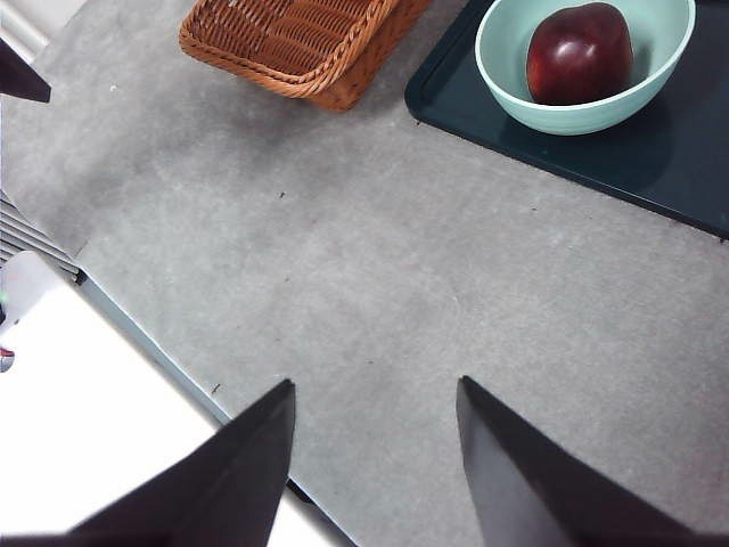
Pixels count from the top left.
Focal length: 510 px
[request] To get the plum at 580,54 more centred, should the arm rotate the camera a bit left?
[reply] No
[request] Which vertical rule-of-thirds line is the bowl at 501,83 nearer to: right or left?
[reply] Right
